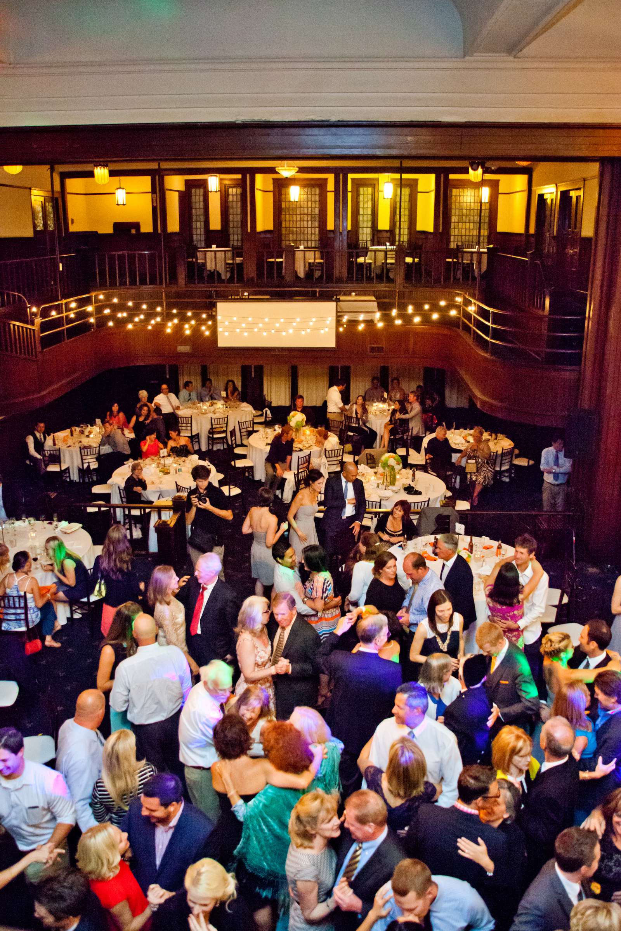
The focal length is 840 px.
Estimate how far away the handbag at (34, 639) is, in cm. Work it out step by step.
Endpoints: (31, 627), (35, 654)
Actual size ≈ 22.3 cm
Apparent size = √((35 − 31)² + (654 − 627)²) = 27 px
Depth = focal length × actual size ÷ apparent size = 840 × 22.3 ÷ 27 = 693.8 cm
